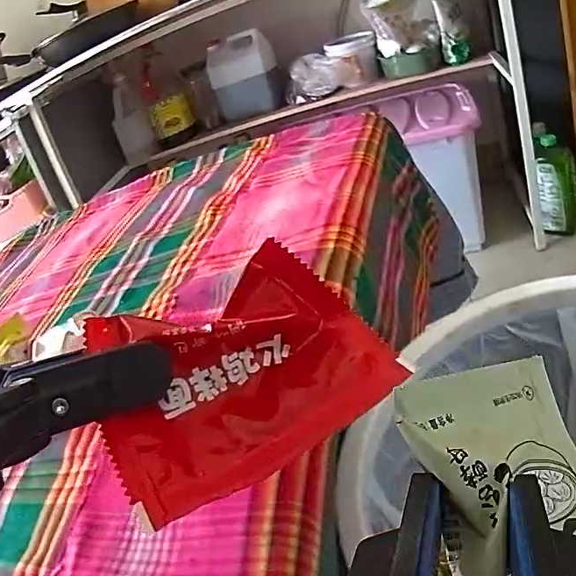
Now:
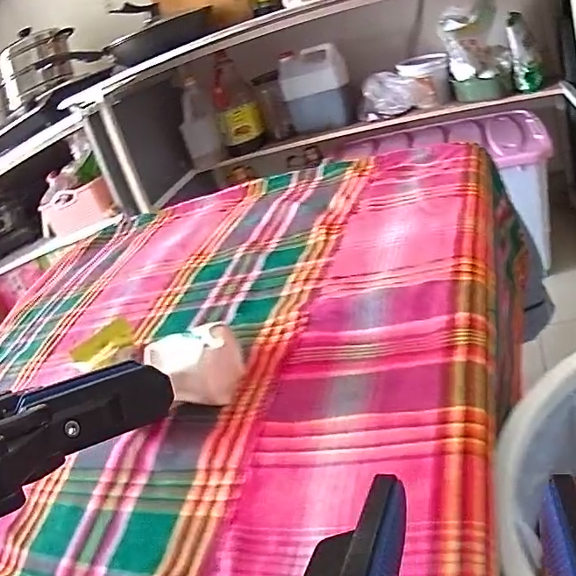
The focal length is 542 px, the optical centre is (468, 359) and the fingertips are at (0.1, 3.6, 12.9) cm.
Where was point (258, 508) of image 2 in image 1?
[105, 493]
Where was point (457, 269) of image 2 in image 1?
[324, 238]
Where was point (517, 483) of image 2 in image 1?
[375, 459]
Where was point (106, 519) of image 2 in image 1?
out of view
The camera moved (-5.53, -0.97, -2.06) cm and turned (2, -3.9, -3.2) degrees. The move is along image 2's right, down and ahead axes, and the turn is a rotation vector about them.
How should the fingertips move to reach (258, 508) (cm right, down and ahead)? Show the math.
Match in image 1: (105, 493)
Lens distortion: too large to triangulate
Depth ≈ 22.4 cm
Right of the camera ≈ -9.4 cm
Down from the camera ≈ 6.7 cm
Offset = (right, down, depth) - fingertips = (-9.4, 6.7, 22.4) - (0.1, 3.6, 12.9) = (-9.5, 3.1, 9.5) cm
If I closed now, would that point be between the fingertips? no
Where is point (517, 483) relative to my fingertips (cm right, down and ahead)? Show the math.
Match in image 1: (375, 459)
Lens distortion: small
Without the rotation = (375, 459) rotated by (-2, 3.9, 3.2) degrees = (406, 473)
Parallax in x = 406 - 517 = -111 px
Pixels from centre = 406 - 468 = -62 px
Depth = (focal length * move right - pixels from centre * move ahead) / parallax = (542 * (-5.53) - (-62) * (-2.06)) / (-111) = (-2997.26 - 127.72) / (-111) = -3124.98 / (-111) = 28.2 cm
Right of the camera ≈ 2.6 cm
Down from the camera ≈ 6.6 cm
Offset = (right, down, depth) - fingertips = (2.6, 6.6, 28.2) - (0.1, 3.6, 12.9) = (2.5, 3.0, 15.3) cm
If I closed now, would that point be between the fingertips? no
